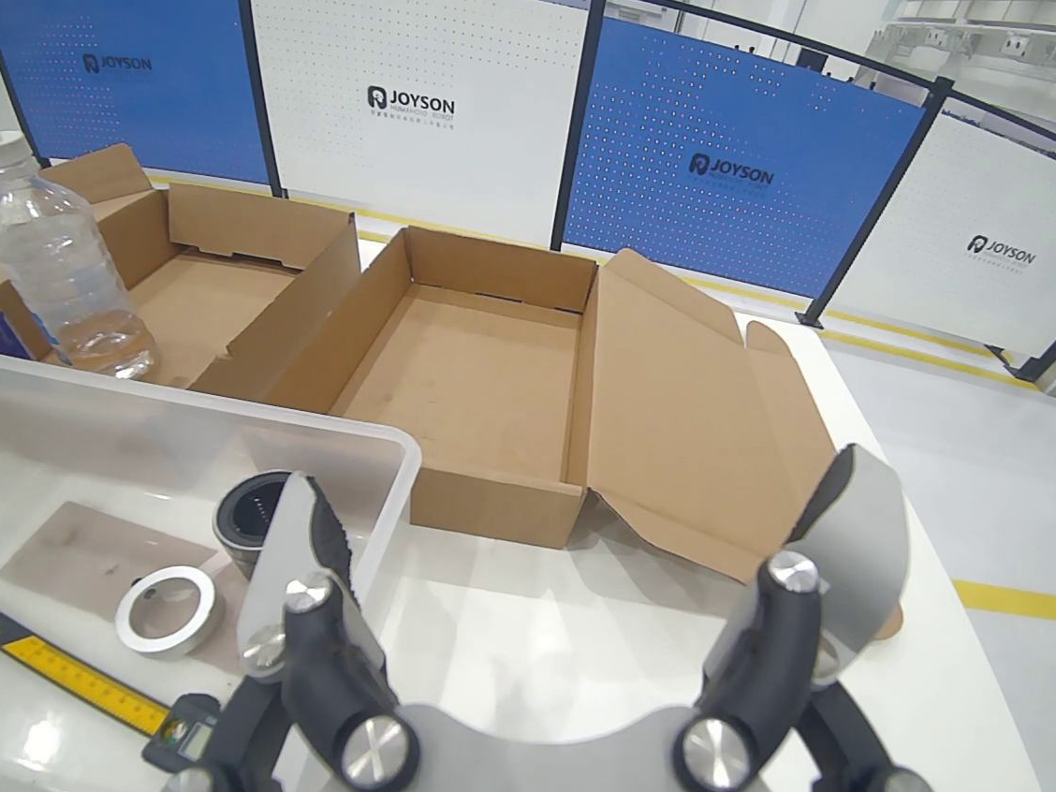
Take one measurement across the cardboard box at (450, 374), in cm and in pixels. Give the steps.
Real size ≈ 52.9 cm
Endpoints: (238, 338), (830, 440)
Size in the image = √((830 - 238)² + (440 - 338)²) = 601 px
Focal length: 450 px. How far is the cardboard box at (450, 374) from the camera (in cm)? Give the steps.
Depth = focal length × real size / size in the image = 450 × 52.9 / 601 = 39.6 cm
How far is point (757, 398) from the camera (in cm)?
45.9
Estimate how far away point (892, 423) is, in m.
1.851
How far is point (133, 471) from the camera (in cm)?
27.9
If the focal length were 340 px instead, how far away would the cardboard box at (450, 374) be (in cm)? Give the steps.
Depth = focal length × real size / size in the image = 340 × 52.9 / 601 = 29.9 cm
